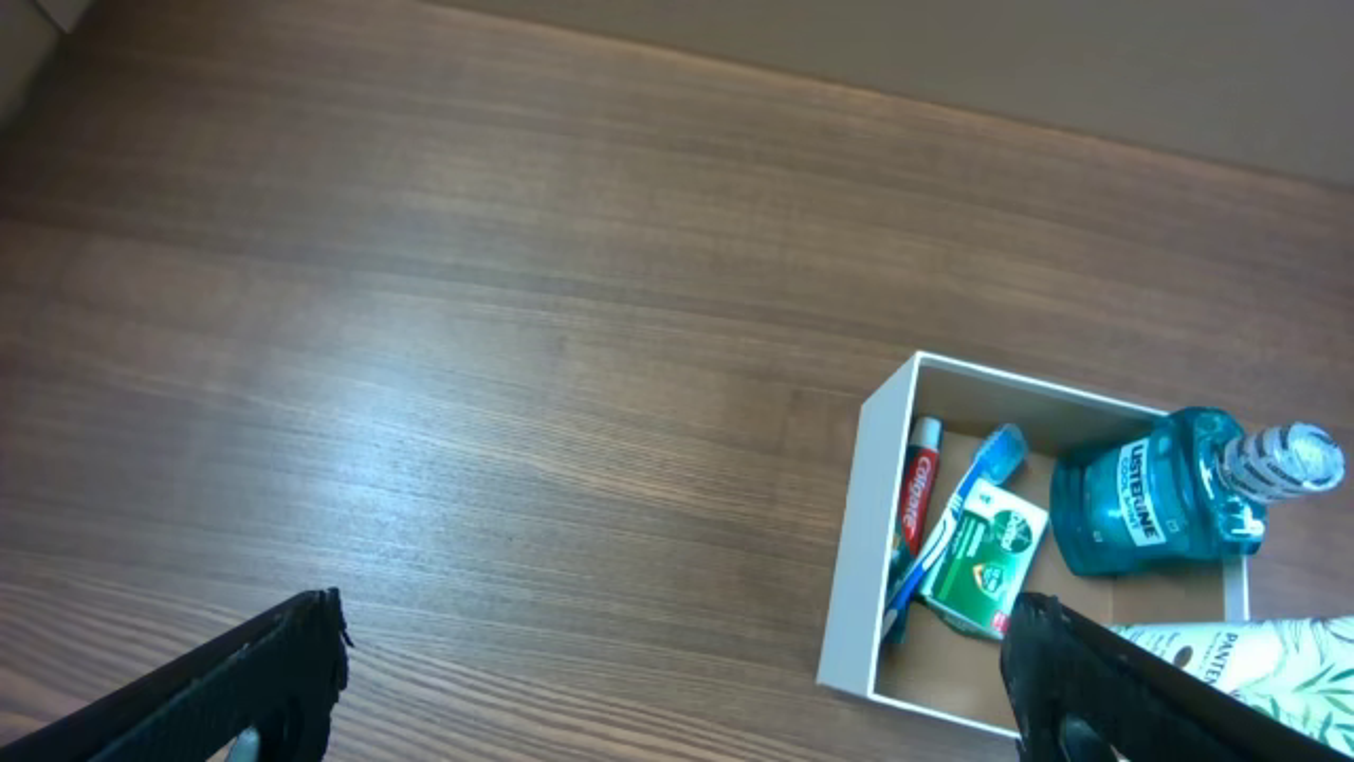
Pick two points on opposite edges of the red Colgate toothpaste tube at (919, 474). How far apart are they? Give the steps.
Physical size ≈ 8.9 cm
Opposite edges: (907, 548), (929, 417)
Apparent size = √((929 − 907)² + (548 − 417)²) = 133 px
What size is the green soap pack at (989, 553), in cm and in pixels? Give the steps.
Physical size ≈ 9.1 cm
Opposite edges: (953, 627), (1017, 499)
Apparent size = √((1017 − 953)² + (627 − 499)²) = 143 px
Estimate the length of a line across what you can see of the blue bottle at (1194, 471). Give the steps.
Physical size ≈ 7.7 cm
Opposite edges: (1185, 409), (1208, 560)
Apparent size = √((1208 − 1185)² + (560 − 409)²) = 153 px
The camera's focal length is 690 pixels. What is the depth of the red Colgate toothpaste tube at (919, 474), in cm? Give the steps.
Depth = focal length × physical size ÷ apparent size = 690 × 8.9 ÷ 133 = 46.2 cm
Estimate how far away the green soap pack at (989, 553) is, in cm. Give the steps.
Depth = focal length × physical size ÷ apparent size = 690 × 9.1 ÷ 143 = 43.9 cm
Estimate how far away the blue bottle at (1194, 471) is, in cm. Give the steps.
Depth = focal length × physical size ÷ apparent size = 690 × 7.7 ÷ 153 = 34.7 cm
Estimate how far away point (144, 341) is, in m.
0.472
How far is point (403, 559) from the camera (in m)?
0.431
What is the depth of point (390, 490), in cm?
44.6
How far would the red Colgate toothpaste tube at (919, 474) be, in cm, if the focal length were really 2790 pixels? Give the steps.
Depth = focal length × physical size ÷ apparent size = 2790 × 8.9 ÷ 133 = 186.7 cm
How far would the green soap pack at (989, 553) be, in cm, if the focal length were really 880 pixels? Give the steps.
Depth = focal length × physical size ÷ apparent size = 880 × 9.1 ÷ 143 = 56.0 cm
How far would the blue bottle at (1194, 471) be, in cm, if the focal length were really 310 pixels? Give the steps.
Depth = focal length × physical size ÷ apparent size = 310 × 7.7 ÷ 153 = 15.6 cm
